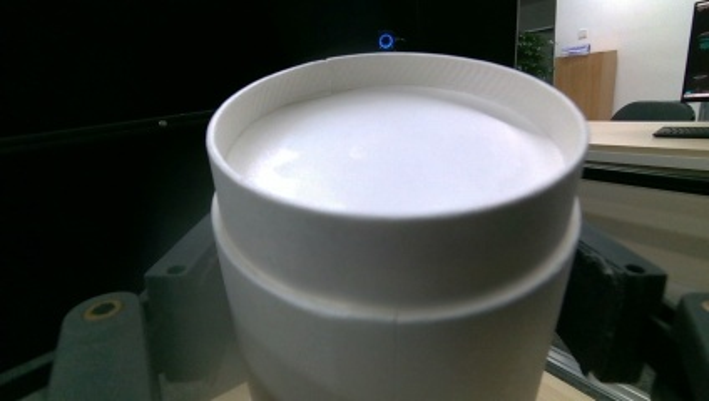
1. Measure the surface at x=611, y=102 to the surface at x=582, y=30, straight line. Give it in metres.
0.98
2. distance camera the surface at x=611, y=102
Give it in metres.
4.27
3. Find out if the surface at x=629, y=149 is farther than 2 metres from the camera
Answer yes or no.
no
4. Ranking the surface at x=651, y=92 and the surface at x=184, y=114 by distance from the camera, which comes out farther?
surface at x=651, y=92
